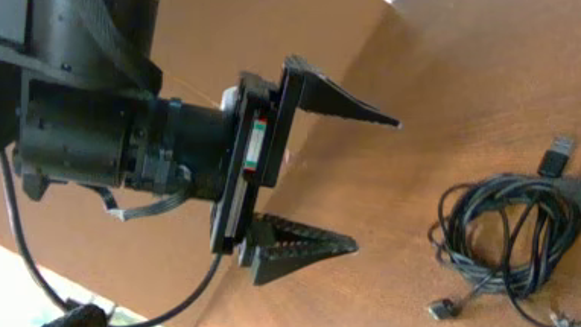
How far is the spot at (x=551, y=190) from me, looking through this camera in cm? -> 30.6 cm or so.
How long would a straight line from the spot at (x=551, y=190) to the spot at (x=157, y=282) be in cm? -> Best guess: 80.1 cm.
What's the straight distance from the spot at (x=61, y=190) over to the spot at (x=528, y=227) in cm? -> It's about 82.0 cm.
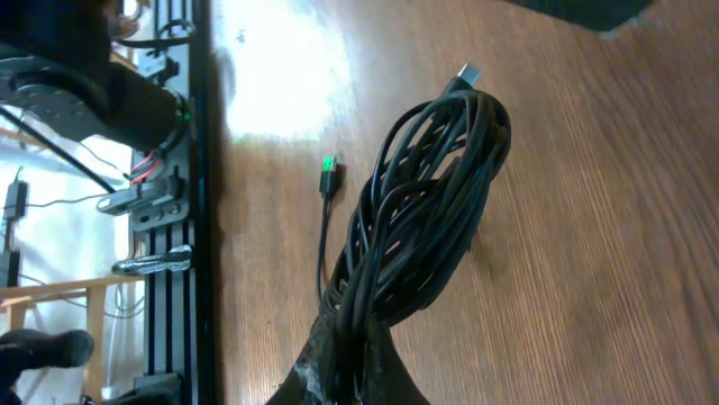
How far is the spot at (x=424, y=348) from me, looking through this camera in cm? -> 24.7 cm or so.
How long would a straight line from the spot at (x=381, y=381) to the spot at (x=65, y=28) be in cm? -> Best guess: 29.6 cm.
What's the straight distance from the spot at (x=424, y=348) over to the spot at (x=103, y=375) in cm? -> It's about 134.1 cm.
